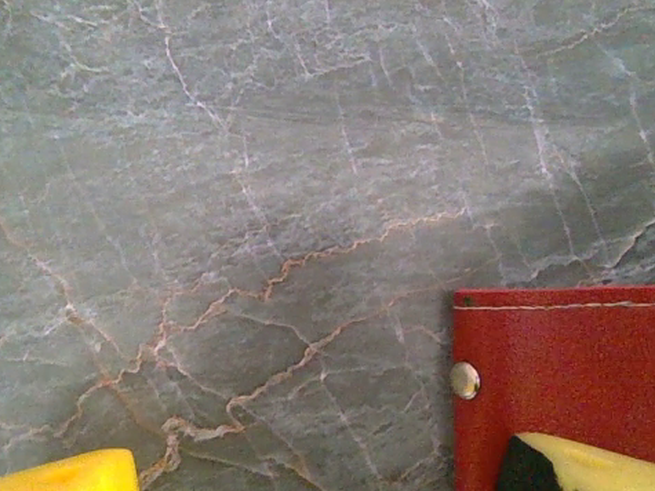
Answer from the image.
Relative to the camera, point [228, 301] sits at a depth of 10.1 cm.
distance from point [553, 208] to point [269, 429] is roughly 7.0 cm
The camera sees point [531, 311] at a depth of 10.1 cm.
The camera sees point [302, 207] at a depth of 10.3 cm.
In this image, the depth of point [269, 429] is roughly 10.0 cm.
